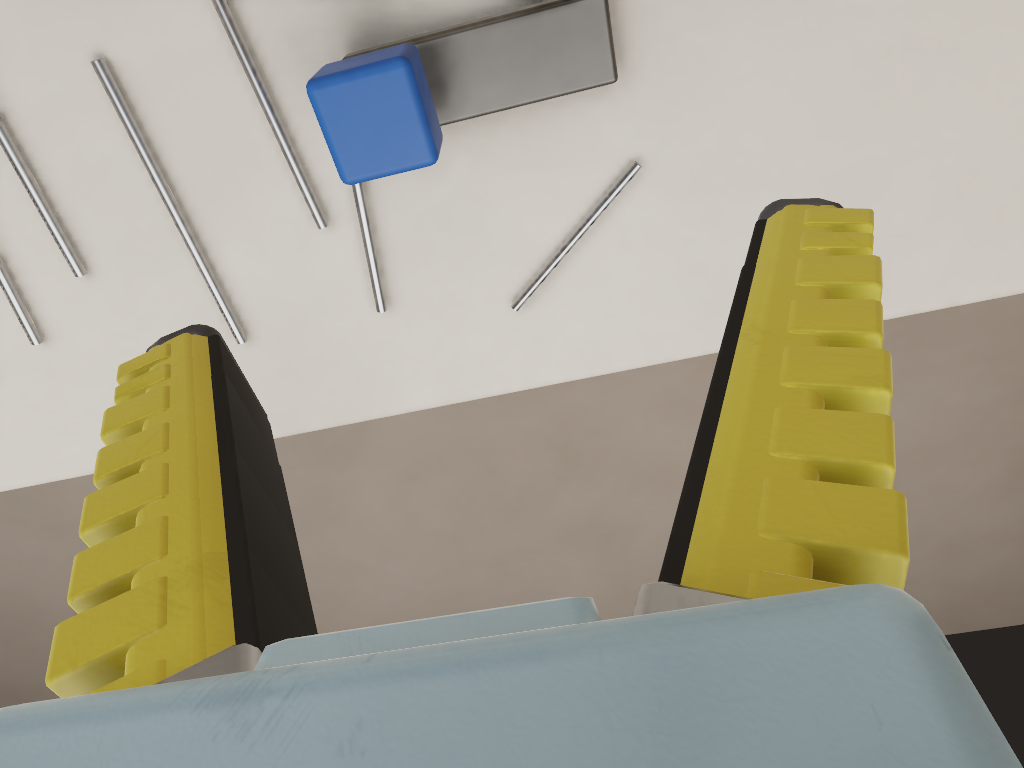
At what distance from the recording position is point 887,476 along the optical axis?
0.070m

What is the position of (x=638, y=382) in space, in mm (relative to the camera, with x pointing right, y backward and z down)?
(266, -1408, -3)

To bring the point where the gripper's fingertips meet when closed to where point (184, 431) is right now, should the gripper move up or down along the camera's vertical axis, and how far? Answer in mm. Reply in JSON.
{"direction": "down", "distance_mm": 20}

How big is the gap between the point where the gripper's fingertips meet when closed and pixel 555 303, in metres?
0.313

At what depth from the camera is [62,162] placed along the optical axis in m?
0.388

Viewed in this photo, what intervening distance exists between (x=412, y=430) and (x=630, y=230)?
1.116 meters

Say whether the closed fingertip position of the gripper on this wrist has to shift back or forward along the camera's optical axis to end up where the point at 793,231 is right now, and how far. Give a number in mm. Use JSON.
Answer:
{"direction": "back", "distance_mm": 27}

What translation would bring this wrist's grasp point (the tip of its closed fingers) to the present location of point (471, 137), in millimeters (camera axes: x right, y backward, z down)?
(-18, -243, -129)

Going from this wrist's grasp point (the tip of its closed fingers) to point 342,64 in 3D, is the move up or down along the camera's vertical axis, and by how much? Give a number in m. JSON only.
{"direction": "up", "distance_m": 0.136}

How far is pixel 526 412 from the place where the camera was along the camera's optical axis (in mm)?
1451

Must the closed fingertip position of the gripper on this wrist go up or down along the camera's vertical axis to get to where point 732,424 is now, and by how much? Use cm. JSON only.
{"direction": "down", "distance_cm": 1.7}

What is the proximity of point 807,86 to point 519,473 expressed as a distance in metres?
1.255

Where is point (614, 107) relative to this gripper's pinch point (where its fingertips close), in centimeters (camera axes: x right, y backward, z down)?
(6.2, -23.5, -14.3)

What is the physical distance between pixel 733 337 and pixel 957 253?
42.8cm

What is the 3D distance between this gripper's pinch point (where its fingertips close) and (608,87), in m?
0.280

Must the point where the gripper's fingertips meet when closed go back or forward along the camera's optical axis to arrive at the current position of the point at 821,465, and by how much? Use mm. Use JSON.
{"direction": "back", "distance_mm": 68}

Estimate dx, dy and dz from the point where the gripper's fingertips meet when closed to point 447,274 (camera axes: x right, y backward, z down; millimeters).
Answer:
(-37, -294, -59)

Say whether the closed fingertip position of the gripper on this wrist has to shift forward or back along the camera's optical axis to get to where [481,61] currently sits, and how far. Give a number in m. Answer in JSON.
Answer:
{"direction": "forward", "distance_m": 0.207}

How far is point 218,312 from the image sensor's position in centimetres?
44.8

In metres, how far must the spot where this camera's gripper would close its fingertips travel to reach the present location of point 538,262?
0.299
